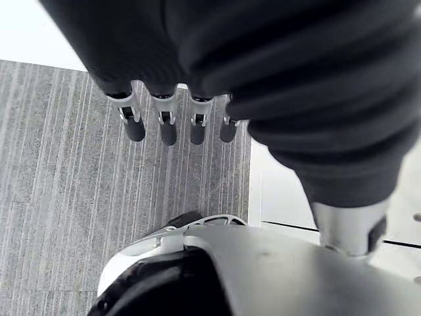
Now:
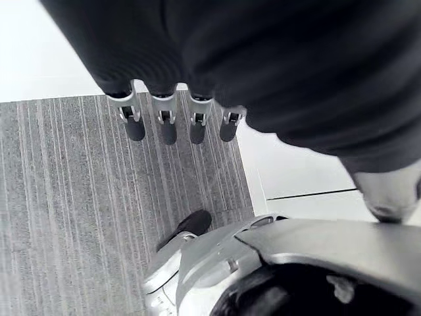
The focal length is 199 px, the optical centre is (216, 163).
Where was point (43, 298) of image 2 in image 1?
[26, 253]
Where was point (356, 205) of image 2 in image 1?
hidden
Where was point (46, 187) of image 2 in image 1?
[59, 152]
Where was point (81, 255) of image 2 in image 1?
[72, 222]
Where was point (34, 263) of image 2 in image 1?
[28, 217]
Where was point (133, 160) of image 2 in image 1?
[144, 147]
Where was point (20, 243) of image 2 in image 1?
[21, 196]
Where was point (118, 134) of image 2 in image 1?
hidden
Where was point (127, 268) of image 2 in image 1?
[109, 248]
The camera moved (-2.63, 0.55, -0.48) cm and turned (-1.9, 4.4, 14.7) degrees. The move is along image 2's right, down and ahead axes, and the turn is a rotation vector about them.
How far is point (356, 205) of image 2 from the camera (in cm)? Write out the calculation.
Match in image 1: hidden, so can't triangulate
Depth by eye ≈ 28.9 cm
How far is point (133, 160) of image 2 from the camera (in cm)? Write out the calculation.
Match in image 1: (144, 147)
Lens distortion: small
Without the rotation = (144, 147) rotated by (1.9, -4.4, -14.7) degrees = (124, 161)
Parallax in x = 124 − 133 = -9 px, too small to triangulate
Depth by eye ≈ 60.1 cm
